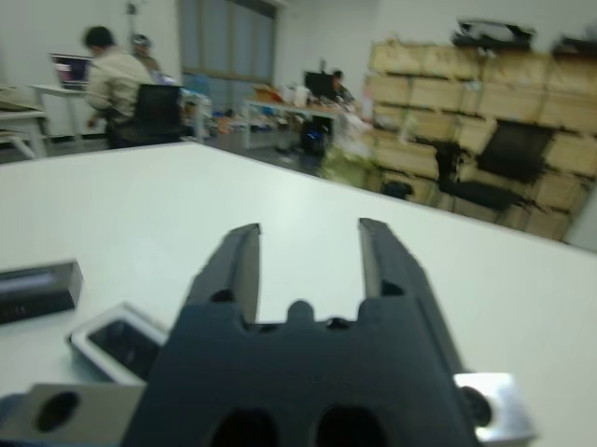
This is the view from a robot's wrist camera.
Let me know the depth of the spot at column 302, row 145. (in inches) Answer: 150.7
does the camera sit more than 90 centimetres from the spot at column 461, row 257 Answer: no
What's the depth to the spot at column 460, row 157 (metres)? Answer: 1.965
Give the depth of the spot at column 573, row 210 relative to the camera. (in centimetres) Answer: 203.3
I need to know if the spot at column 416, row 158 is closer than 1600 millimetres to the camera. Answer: no
